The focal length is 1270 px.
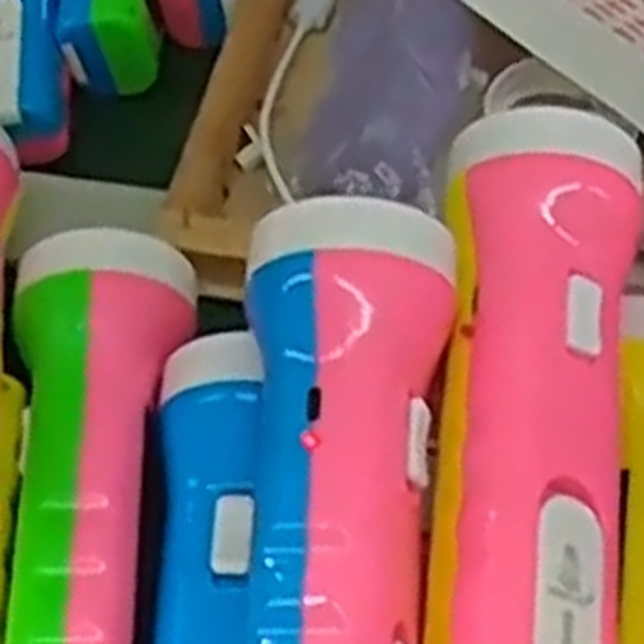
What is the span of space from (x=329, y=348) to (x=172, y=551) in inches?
2.87

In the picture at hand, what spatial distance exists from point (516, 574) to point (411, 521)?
2.7 cm

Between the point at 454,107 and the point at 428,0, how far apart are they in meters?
0.045

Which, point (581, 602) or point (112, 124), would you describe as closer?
point (581, 602)

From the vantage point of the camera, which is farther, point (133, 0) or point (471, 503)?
point (133, 0)

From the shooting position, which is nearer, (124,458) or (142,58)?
(124,458)

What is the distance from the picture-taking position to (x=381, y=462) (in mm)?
294

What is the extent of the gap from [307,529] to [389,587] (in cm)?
2.4

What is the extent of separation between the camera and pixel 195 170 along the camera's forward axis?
42.0 centimetres

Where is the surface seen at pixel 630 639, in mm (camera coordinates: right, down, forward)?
(72, 74, 298)

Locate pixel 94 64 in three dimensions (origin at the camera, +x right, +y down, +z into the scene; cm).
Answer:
(-8.4, -9.5, 47.0)

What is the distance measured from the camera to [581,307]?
0.316 meters

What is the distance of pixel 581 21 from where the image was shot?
441 millimetres

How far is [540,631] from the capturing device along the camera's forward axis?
27.9cm

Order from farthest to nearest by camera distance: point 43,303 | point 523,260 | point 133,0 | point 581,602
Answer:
point 133,0, point 43,303, point 523,260, point 581,602

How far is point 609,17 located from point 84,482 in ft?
0.875

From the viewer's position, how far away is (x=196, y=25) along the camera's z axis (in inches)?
18.87

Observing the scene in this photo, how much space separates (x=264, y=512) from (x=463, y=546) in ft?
0.152

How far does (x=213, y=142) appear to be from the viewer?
428mm

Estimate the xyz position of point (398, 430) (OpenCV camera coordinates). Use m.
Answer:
(0.018, 0.025, 0.300)

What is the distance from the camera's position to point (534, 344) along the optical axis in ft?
1.023

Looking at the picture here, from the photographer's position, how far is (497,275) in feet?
1.056

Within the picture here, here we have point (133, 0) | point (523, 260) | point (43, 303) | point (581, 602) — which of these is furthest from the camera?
point (133, 0)
